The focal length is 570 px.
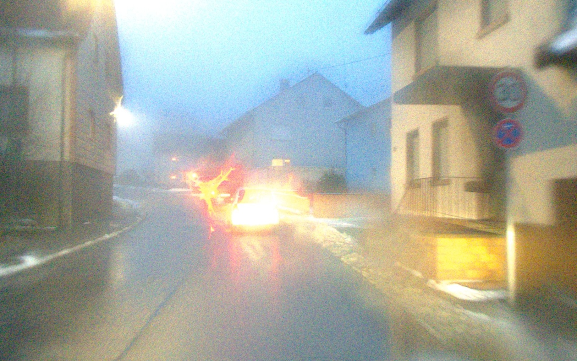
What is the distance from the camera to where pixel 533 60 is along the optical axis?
752 cm

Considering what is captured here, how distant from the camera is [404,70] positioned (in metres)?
15.1

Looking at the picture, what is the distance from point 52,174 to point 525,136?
1462 centimetres

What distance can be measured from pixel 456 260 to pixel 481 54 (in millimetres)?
3861

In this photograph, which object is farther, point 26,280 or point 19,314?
point 26,280

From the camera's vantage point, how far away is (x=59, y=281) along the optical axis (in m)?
9.60

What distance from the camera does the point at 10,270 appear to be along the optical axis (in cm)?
1035

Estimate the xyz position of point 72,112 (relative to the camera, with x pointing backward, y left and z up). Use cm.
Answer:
(-1812, 676, 201)

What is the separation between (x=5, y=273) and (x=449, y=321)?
7.60 m

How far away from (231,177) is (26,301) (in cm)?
4070

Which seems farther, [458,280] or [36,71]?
[36,71]

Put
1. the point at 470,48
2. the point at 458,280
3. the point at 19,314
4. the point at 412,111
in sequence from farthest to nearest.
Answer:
the point at 412,111, the point at 470,48, the point at 458,280, the point at 19,314

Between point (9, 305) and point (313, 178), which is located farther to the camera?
point (313, 178)

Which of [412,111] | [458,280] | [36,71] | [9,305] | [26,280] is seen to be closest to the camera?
[9,305]

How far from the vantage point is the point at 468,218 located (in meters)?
11.0

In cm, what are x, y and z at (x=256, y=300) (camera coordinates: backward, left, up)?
(-789, 44, -158)

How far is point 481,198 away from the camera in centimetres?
1057

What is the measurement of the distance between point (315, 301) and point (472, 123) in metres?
5.19

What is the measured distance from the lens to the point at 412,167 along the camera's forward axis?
14748 mm

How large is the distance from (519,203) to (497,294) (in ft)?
4.98

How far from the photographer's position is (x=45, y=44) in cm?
1800

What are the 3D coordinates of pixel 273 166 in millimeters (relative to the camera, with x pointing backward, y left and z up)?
(-40281, 1023, 910)

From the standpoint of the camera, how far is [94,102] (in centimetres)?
2086
